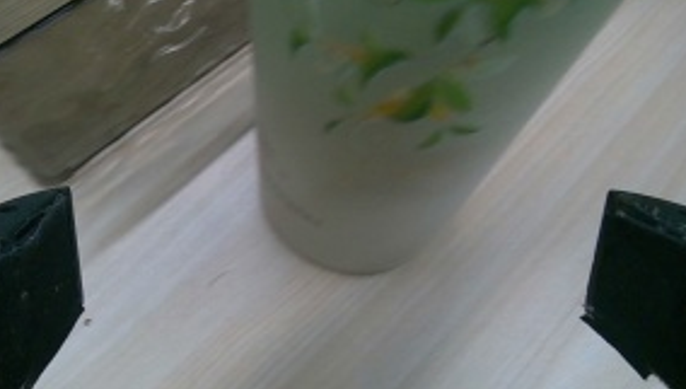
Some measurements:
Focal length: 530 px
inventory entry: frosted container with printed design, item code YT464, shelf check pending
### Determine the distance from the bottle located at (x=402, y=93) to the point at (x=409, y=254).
0.103 m

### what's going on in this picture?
a frosted cylindrical container with a leafy print stands on a pale wood-grain surface, with a see-through brownish item at the top left and two dark gripper jaws at the sides.

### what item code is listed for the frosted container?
YT464

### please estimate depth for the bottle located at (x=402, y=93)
0.113 m

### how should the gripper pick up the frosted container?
gently, by its sides, keeping it upright

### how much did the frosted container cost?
i can't tell its price from a photo.

